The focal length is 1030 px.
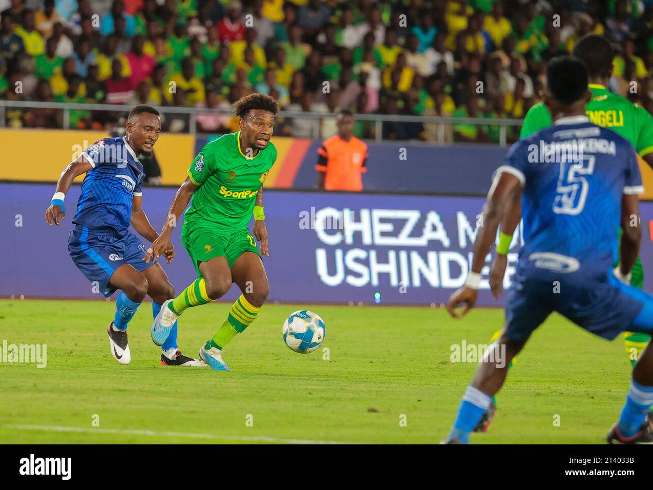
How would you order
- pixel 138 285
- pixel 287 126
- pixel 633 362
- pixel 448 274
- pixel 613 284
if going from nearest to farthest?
pixel 613 284 → pixel 633 362 → pixel 138 285 → pixel 448 274 → pixel 287 126

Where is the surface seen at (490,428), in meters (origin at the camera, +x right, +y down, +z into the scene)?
(1.07, 1.20, 6.74)

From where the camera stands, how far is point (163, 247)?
29.4ft

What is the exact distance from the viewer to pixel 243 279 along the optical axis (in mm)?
9539

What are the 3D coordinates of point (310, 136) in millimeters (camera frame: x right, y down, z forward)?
(-292, -1937, 18375)

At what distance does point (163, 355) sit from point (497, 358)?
14.5 ft

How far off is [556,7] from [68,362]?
650 inches

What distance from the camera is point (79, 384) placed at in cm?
810

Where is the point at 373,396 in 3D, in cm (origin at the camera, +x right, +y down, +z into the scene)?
(36, 117, 797)

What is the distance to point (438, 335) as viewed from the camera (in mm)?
12390

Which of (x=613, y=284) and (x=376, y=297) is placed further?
(x=376, y=297)

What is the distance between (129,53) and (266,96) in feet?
30.7

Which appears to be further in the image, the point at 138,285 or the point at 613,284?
the point at 138,285

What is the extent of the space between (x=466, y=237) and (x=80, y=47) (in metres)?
7.69

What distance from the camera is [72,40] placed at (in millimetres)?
18360

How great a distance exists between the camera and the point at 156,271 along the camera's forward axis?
9860mm

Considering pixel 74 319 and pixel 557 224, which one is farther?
pixel 74 319

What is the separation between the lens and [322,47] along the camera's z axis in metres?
19.8

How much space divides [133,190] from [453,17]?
41.9 ft

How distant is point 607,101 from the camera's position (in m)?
7.44

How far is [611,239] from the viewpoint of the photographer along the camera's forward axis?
19.4 ft

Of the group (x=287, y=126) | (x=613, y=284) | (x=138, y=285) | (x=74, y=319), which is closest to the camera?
(x=613, y=284)

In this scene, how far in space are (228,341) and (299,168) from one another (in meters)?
8.97
